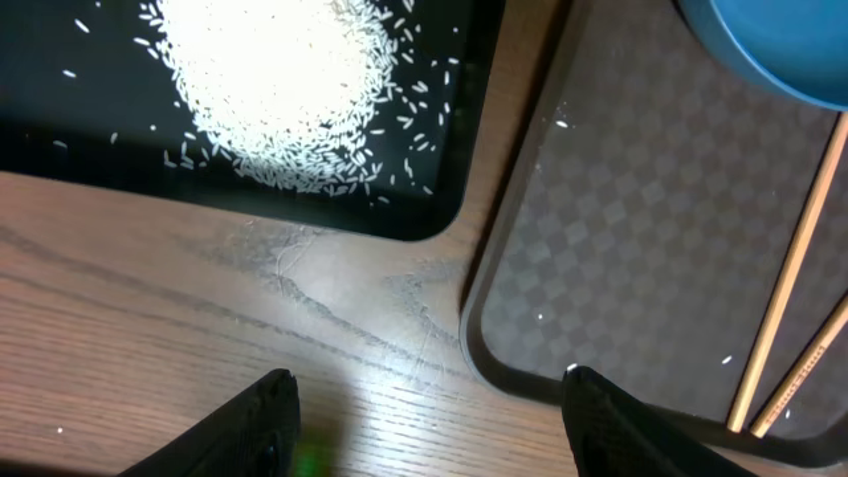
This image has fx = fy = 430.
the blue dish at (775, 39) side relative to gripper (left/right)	right
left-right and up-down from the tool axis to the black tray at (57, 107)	left 188 mm and up 37 mm
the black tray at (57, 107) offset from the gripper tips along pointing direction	153 mm
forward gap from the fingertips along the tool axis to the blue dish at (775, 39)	190 mm
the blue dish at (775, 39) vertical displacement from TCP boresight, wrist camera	up 68 mm
